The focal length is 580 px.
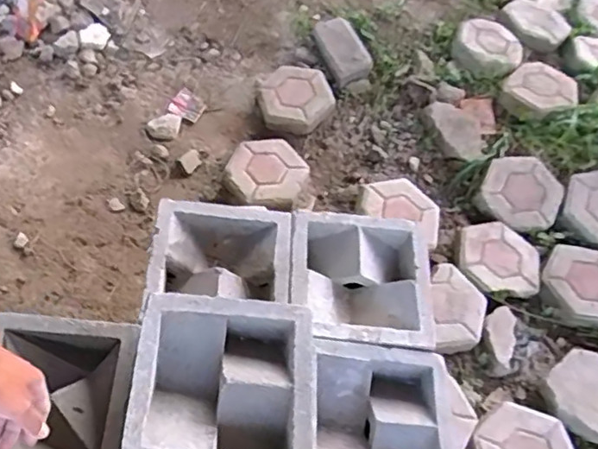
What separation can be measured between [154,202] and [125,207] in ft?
0.243

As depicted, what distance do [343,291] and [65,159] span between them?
37.43 inches

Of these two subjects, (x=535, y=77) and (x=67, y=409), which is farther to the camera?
(x=535, y=77)

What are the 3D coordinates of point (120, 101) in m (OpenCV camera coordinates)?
(-0.505, -0.348, 1.585)

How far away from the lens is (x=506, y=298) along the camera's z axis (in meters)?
1.474

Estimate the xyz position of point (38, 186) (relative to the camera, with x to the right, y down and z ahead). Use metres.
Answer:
(-0.661, -0.096, 1.399)

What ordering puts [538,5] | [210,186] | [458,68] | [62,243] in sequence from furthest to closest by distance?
[538,5] → [458,68] → [210,186] → [62,243]

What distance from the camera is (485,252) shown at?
1.491 meters

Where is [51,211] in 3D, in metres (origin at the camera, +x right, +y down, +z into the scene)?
(-0.619, -0.031, 1.380)

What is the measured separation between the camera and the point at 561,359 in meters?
1.441

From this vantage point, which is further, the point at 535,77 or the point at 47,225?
the point at 535,77

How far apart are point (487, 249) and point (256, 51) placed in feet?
2.842

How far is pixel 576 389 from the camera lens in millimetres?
1352

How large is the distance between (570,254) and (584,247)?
43mm

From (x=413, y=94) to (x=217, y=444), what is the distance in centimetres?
133.7

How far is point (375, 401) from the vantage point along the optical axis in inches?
31.34

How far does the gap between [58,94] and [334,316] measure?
113.5 cm

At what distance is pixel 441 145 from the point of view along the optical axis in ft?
5.373

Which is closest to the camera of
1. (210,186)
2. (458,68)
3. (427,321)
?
(427,321)

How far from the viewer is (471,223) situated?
158.3 centimetres

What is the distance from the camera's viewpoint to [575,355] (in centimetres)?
141.7

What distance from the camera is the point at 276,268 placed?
82.3cm
